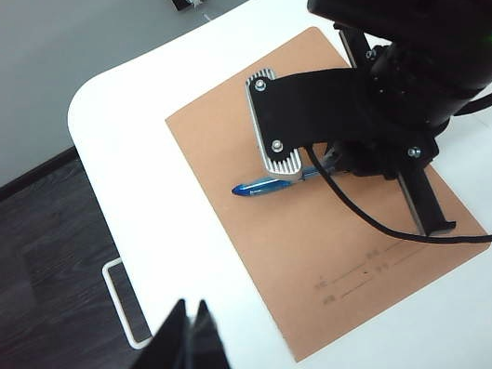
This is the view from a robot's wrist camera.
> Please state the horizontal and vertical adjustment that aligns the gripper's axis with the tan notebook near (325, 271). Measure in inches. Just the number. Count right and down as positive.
[3.4, 7.1]
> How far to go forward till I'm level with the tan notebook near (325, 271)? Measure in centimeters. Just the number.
19.1
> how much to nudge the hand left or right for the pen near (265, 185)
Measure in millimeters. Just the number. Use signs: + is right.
38
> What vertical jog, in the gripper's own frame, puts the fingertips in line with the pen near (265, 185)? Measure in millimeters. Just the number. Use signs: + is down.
136
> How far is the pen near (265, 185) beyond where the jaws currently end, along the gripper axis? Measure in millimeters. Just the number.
252
